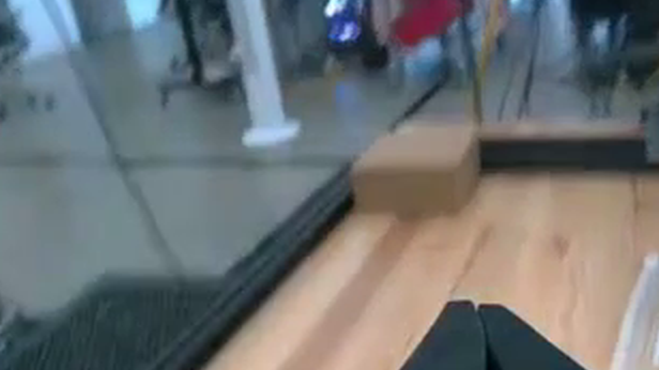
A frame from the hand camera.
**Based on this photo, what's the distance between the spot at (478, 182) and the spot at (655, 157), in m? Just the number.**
0.177

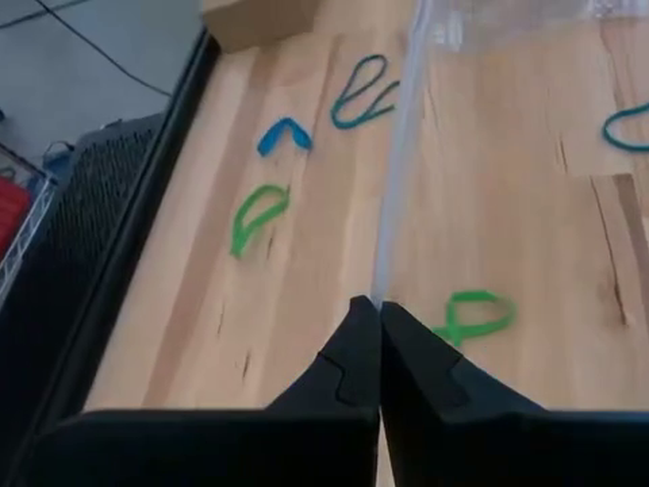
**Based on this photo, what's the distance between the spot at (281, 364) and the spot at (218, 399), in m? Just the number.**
0.047

